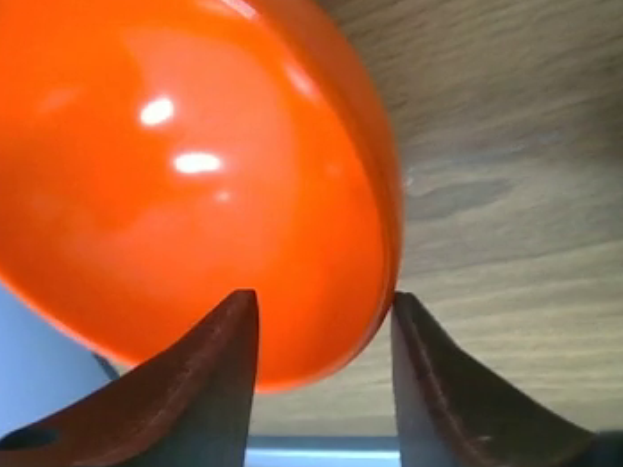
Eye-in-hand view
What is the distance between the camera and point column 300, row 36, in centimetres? 10.7
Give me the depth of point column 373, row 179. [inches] 4.6
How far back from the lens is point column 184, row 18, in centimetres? 16.1
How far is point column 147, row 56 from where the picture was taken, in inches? 6.6
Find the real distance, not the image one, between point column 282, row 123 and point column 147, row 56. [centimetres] 3.6
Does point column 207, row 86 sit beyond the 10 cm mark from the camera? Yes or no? Yes.
